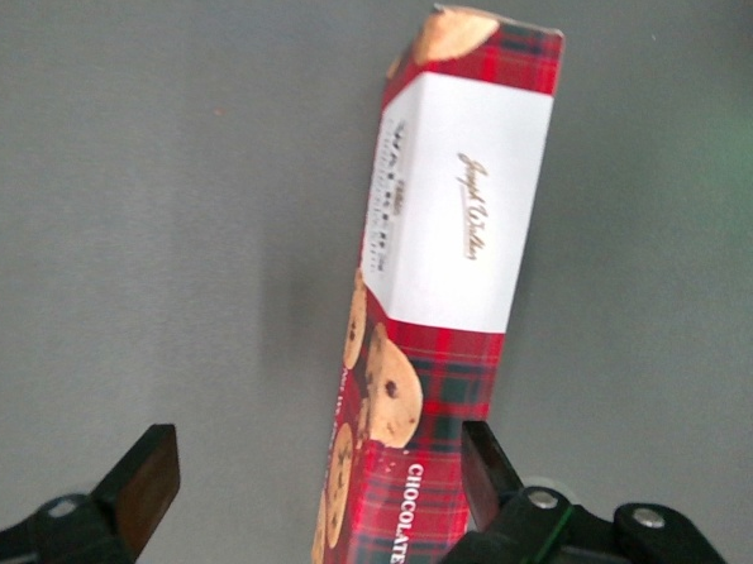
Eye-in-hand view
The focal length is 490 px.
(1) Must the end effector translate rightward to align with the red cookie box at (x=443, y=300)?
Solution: yes
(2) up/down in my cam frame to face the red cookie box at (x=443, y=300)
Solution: up
